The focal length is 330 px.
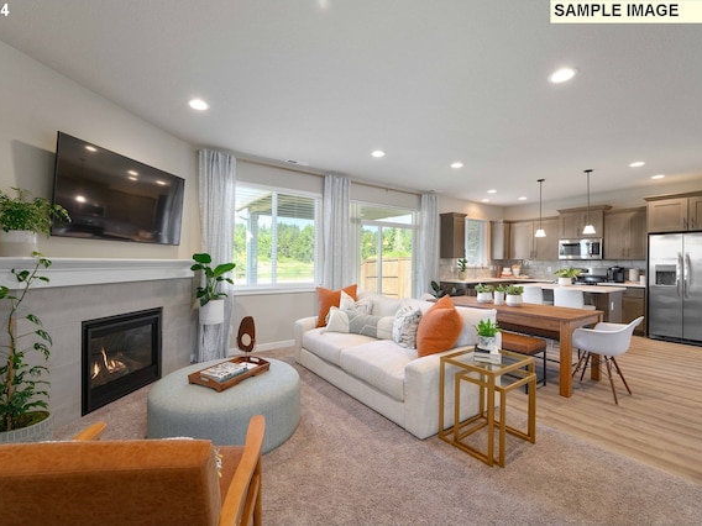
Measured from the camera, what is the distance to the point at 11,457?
659 mm

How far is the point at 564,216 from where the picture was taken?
6884mm

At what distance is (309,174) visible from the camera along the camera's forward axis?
16.9ft

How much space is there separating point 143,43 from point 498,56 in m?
2.40

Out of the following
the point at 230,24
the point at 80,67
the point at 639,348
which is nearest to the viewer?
the point at 230,24

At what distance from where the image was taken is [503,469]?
2013mm

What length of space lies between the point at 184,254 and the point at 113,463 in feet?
12.2

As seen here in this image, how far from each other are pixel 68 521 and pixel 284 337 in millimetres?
4305

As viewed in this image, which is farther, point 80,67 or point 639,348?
point 639,348

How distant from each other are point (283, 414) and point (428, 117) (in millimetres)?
2965

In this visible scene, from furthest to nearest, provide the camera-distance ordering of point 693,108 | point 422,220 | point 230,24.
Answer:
point 422,220 > point 693,108 > point 230,24

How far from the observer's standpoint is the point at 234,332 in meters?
4.42

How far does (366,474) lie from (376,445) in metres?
0.31

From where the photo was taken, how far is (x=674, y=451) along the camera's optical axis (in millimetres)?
2227

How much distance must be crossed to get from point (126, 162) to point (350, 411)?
9.87 ft

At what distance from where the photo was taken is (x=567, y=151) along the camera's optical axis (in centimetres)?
415

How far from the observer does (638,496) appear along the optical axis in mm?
1792

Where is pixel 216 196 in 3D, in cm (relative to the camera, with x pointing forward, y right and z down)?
(414, -172, -84)

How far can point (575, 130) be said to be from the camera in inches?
137

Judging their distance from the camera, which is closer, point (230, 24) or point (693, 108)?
point (230, 24)

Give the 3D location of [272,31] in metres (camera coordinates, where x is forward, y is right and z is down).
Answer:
(2.04, -0.50, -1.46)

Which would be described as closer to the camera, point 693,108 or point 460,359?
point 460,359

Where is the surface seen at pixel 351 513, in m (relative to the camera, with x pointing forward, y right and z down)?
(1.67, 0.00, 1.29)
